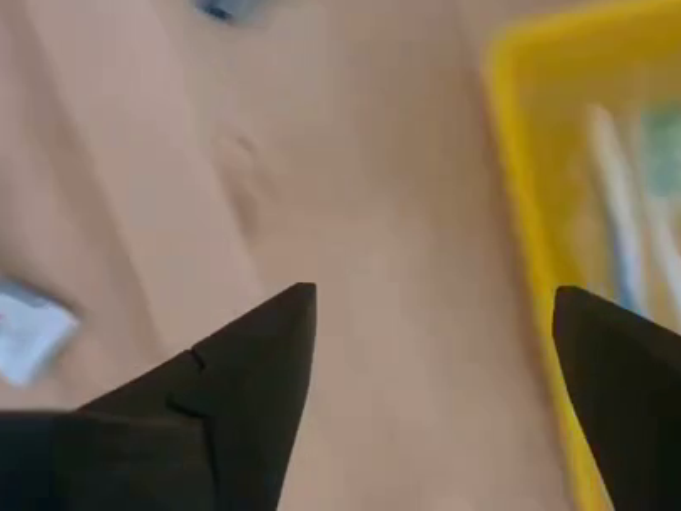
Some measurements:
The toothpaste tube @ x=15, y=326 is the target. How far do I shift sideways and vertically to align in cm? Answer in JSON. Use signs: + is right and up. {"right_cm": -14.4, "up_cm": -4.9}
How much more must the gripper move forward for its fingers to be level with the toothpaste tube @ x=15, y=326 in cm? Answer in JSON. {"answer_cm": 6.7}
